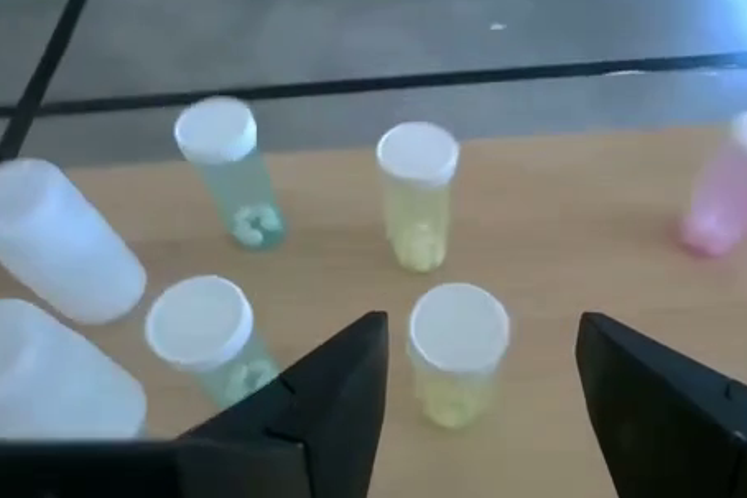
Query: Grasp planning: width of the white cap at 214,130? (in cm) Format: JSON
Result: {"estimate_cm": 2.8}
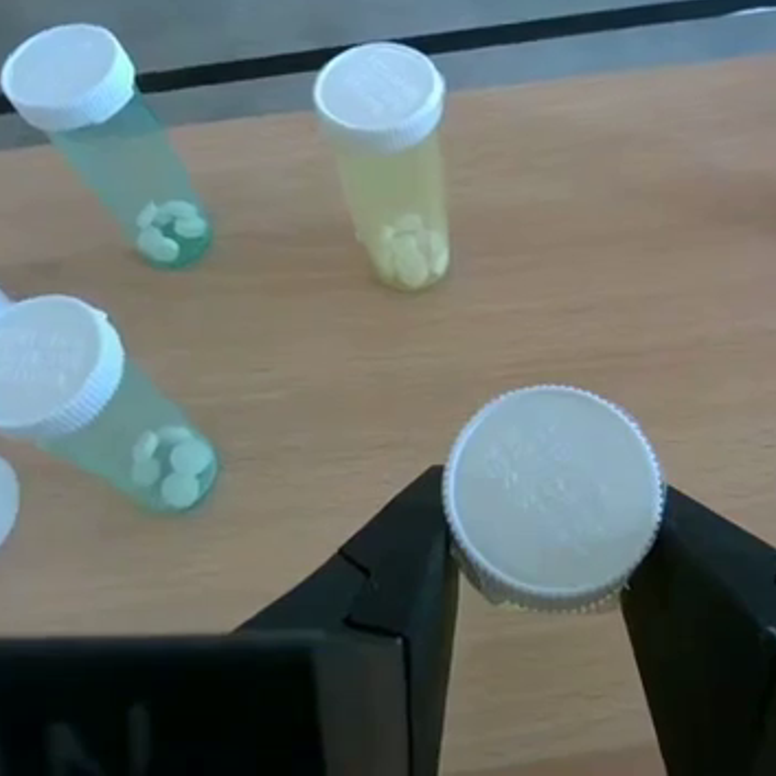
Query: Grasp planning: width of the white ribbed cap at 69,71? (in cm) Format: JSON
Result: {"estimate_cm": 2.7}
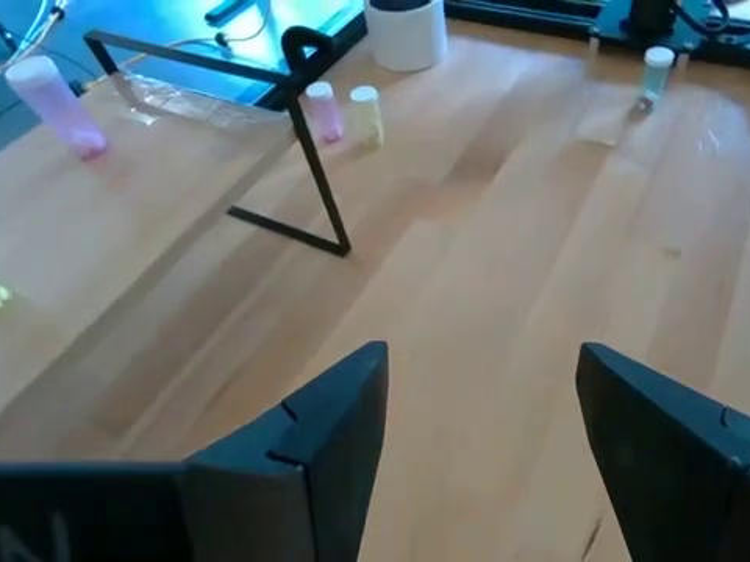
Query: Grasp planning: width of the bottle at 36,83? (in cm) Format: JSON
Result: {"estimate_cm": 2.6}
